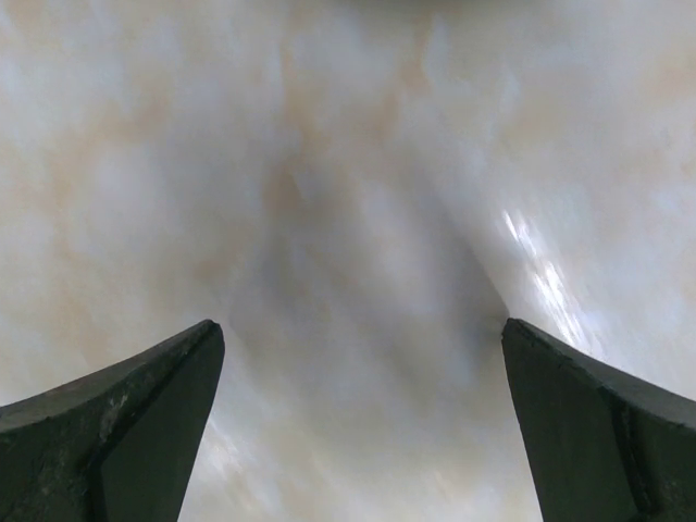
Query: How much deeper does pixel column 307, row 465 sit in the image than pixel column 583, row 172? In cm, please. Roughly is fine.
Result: About 2 centimeters.
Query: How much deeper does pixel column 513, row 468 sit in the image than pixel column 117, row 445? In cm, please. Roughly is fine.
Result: About 6 centimeters.
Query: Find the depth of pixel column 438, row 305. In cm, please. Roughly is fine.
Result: Somewhere near 15 centimeters.
